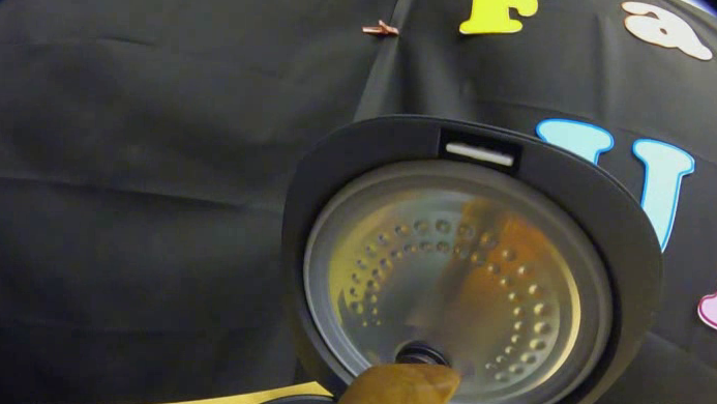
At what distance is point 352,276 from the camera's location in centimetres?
23.4

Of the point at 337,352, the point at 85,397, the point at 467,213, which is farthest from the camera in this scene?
the point at 85,397

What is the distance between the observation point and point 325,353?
248mm

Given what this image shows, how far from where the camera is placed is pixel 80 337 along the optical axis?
2.049 feet

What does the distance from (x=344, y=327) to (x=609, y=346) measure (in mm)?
200

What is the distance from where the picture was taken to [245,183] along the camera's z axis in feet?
2.909

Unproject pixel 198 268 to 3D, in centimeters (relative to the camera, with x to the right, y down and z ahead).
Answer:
(-45.2, 19.4, 84.4)

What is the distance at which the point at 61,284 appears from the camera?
58.8 cm

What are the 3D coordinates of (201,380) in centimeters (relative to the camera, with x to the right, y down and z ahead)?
(-55.5, 67.1, 90.3)

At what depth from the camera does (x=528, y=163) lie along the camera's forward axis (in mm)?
136

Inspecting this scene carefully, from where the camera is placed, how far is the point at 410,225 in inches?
7.72

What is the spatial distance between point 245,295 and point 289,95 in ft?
2.216

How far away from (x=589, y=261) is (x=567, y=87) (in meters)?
0.657

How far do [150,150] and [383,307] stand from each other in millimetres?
768

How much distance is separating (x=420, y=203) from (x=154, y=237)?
2.683ft

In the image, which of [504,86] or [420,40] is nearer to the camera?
[504,86]

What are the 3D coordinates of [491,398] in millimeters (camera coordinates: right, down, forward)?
(99, 150, 183)

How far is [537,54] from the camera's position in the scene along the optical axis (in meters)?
0.616

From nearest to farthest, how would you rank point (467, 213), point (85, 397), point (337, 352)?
point (467, 213)
point (337, 352)
point (85, 397)

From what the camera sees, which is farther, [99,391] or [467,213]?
[99,391]

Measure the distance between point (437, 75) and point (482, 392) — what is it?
747 mm

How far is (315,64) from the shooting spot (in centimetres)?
88.0

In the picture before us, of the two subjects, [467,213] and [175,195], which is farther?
[175,195]
